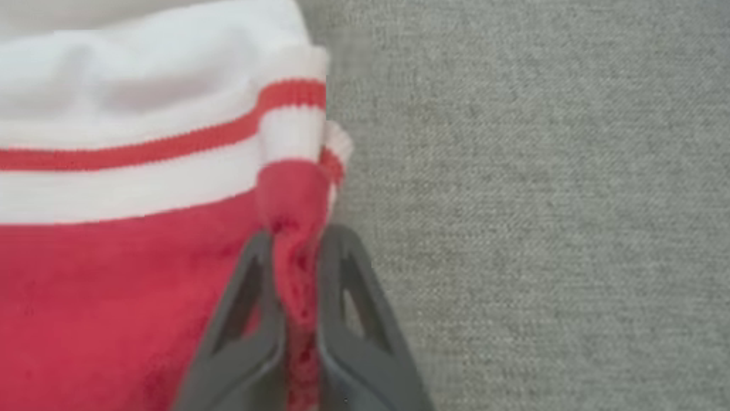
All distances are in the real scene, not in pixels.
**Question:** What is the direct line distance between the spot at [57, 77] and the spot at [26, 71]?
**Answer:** The distance is about 6 millimeters.

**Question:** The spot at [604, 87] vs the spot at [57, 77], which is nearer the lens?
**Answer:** The spot at [57, 77] is closer to the camera.

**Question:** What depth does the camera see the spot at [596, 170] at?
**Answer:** The depth is 147 millimeters.

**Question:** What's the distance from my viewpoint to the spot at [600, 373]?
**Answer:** Roughly 118 millimeters from the viewpoint.

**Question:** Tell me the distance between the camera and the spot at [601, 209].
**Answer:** Estimated at 140 millimeters.

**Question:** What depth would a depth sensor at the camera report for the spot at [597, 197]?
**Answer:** I'd estimate 142 millimeters.

